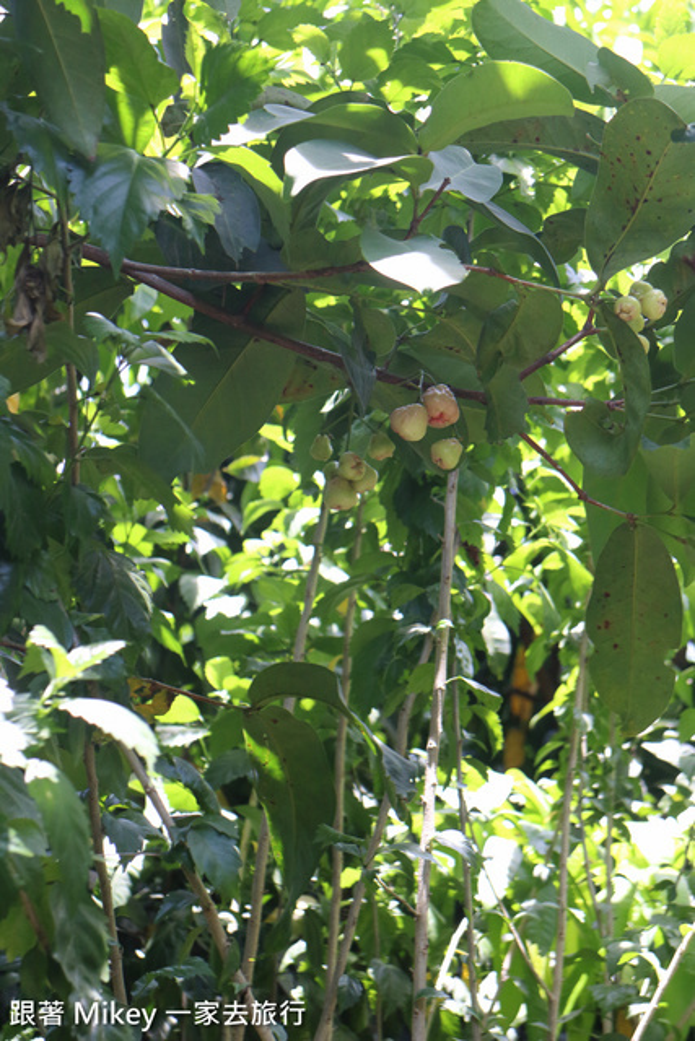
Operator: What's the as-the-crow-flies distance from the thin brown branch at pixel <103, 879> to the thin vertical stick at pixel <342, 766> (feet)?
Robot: 1.9 feet
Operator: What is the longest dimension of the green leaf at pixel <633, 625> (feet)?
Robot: 0.7 feet
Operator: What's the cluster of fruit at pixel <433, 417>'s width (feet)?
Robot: 0.2 feet
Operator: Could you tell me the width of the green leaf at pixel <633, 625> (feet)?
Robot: 0.3 feet
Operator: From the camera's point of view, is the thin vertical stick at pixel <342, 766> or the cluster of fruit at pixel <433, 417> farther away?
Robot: The thin vertical stick
